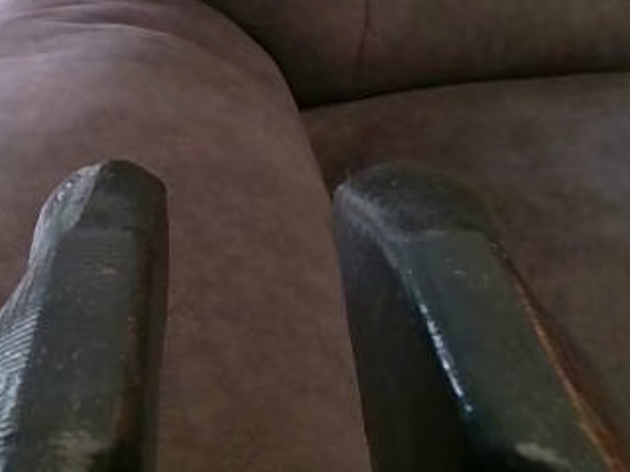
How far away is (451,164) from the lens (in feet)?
2.033

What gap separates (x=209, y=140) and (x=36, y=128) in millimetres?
97

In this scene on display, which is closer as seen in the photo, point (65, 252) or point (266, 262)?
point (65, 252)

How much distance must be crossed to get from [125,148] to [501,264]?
343 mm

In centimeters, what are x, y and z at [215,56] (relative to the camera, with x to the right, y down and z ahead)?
(-7.5, -13.7, 59.1)

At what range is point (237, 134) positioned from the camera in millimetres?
473

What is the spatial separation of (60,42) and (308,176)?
0.193 metres

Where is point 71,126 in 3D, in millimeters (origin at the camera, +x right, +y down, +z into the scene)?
(-127, -57, 402)

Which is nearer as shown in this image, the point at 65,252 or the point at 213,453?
the point at 65,252

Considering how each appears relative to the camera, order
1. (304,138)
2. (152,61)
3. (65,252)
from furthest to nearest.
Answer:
(304,138)
(152,61)
(65,252)

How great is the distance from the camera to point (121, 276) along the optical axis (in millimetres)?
69

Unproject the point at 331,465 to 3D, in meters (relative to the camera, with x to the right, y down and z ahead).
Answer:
(0.005, 0.081, 0.300)

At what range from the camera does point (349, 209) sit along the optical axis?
9.0 centimetres

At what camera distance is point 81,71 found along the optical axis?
46.9 cm

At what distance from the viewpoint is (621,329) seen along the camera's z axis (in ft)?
1.545

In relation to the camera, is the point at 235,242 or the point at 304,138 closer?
the point at 235,242

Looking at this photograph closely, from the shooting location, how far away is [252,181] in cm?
43.0

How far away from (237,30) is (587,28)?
33.3 cm

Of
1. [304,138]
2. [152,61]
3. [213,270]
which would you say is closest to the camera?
[213,270]

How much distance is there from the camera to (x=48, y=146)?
38.1 centimetres

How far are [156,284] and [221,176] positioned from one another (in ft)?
1.123

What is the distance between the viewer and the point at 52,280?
2.67 inches

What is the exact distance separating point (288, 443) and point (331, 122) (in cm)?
44.9
